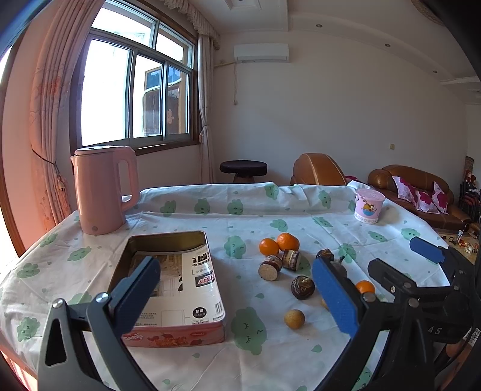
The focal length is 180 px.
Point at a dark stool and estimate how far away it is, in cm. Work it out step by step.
Pixel: (244, 170)
Opposite edges: (221, 171), (267, 171)
Apparent size = 267 - 221 = 46 px
Real size ≈ 55.2 cm
Distance from the camera = focal length · real size / apparent size = 180 · 55.2 / 46 = 216.0 cm
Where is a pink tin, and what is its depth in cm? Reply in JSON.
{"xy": [369, 200], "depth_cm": 42.4}
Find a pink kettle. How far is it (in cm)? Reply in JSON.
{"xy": [102, 209], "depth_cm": 37.1}
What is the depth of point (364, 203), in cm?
44.0
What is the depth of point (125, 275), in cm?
25.0
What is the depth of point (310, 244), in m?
0.36
